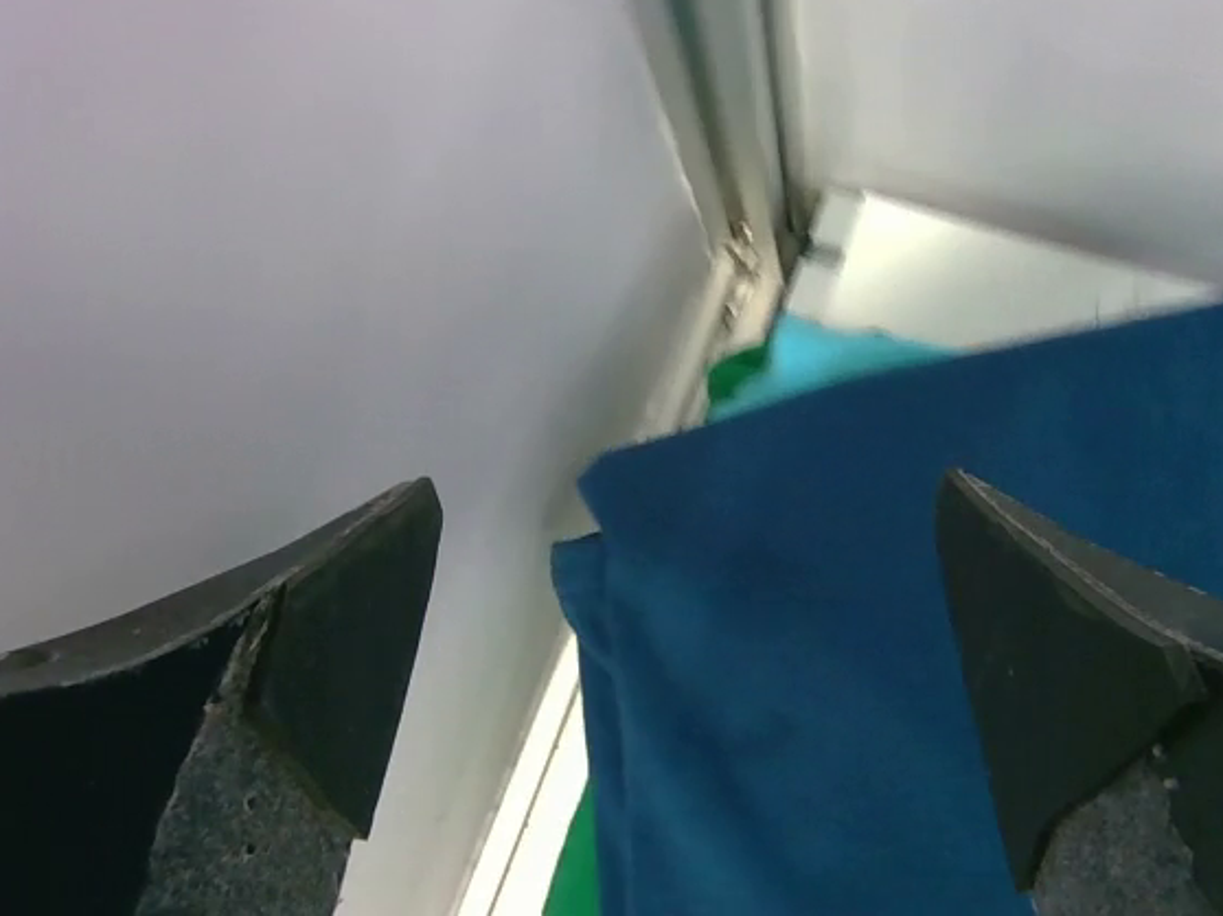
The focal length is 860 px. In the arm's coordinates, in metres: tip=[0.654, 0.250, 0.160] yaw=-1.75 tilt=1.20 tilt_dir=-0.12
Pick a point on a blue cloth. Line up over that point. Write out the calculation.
Blue cloth: pixel (785, 768)
Spot straight below the gripper: (732, 555)
Error right in the image: about 0.011 m
Error up in the image: about -0.051 m
Image right, in the arm's axes = (cos(yaw), sin(yaw)) = (cos(-1.75), sin(-1.75)) = (-0.178, -0.984)
Image up, in the arm's axes = (-sin(yaw), cos(yaw)) = (0.984, -0.178)
Move = error right * image right + error up * image up = 0.011 * (-0.178, -0.984) + (-0.051) * (0.984, -0.178) = (-0.052, -0.002) m
Target = tip + move = (0.654, 0.250) + (-0.052, -0.002) = (0.602, 0.248) m
Distance to move = sqrt((-0.052)^2 + (-0.002)^2) = 0.052 m
Already lined up (within 0.02 m)? 0.052 >= 0.02, so no
